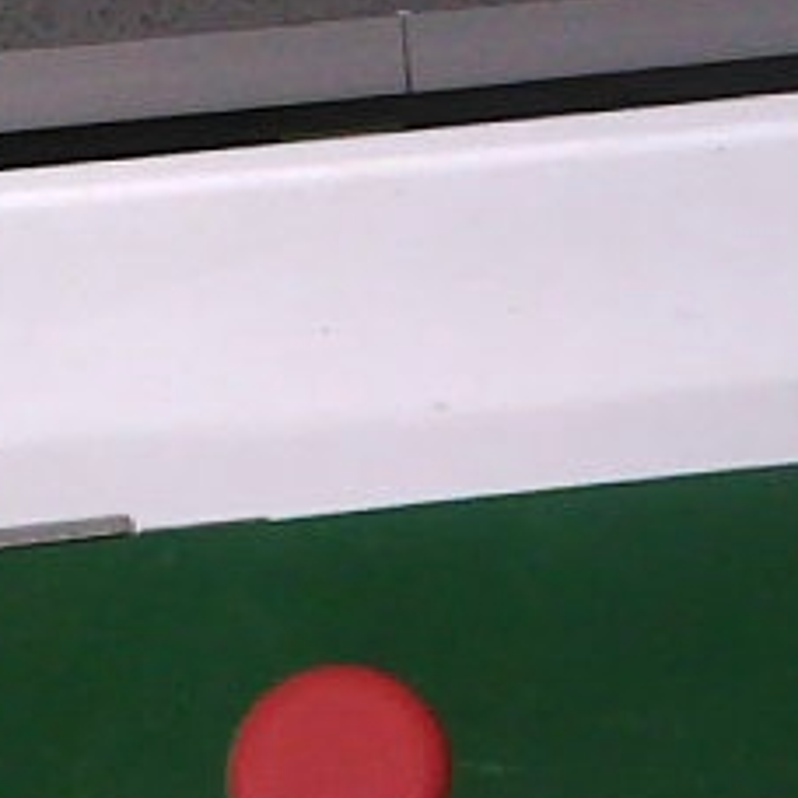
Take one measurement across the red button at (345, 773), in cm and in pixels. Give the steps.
Actual span ≈ 4.0 cm
Endpoints: (229, 773), (449, 773)
Apparent span = 449 − 229 = 220 px
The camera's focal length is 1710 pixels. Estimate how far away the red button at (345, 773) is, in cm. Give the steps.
Depth = focal length × actual span / apparent span = 1710 × 4.0 / 220 = 31.1 cm
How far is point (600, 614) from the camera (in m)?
0.391
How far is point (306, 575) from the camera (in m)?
0.402
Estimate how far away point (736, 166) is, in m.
0.563
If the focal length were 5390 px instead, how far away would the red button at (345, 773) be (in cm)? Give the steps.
Depth = focal length × actual span / apparent span = 5390 × 4.0 / 220 = 98.0 cm
